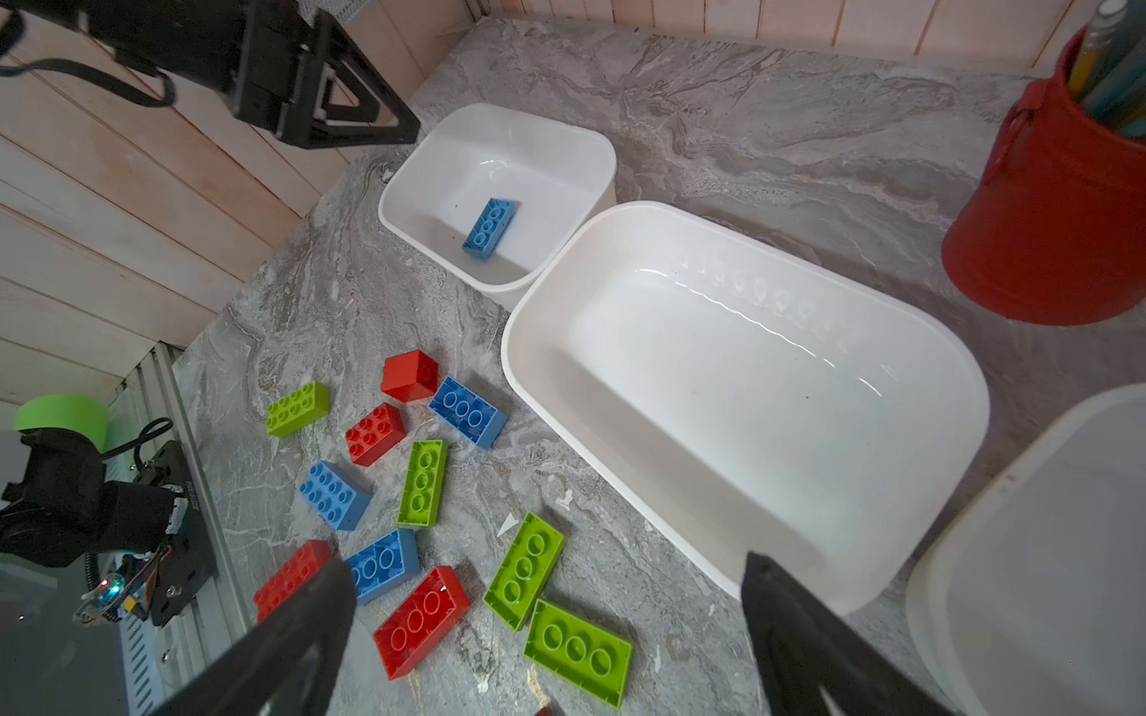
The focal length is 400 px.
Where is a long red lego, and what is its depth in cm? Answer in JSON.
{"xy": [431, 610], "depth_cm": 28.3}
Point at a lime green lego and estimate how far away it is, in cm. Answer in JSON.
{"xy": [304, 406], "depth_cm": 41.4}
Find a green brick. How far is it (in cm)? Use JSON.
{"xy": [531, 558], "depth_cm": 28.1}
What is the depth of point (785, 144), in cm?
34.8
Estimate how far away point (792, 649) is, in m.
0.079
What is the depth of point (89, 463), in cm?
35.4
